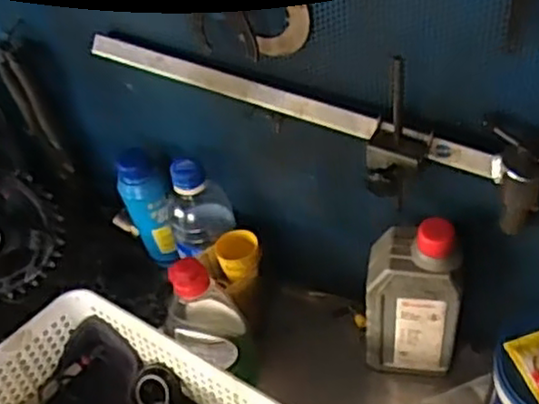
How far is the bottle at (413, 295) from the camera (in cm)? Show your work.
Edges: (430, 216), (426, 373)
Actual size ≈ 13.9 cm
Size in the image = √((430 − 426)² + (373 − 216)²) = 157 px
Focal length ≈ 690 px
Depth = focal length × actual size ÷ size in the image = 690 × 13.9 ÷ 157 = 61.1 cm
